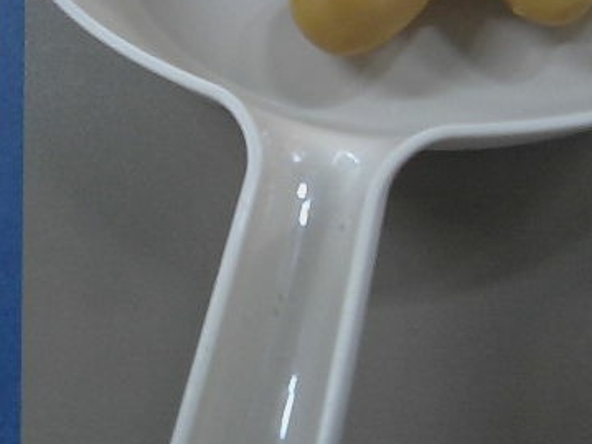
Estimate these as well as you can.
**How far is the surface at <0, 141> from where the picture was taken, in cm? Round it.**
24

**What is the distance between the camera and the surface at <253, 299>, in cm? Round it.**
17

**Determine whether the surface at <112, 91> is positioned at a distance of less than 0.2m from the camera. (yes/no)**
no

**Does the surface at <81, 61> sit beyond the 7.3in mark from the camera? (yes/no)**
yes

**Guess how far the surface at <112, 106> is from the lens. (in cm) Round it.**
24

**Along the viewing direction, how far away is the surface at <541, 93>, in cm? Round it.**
22

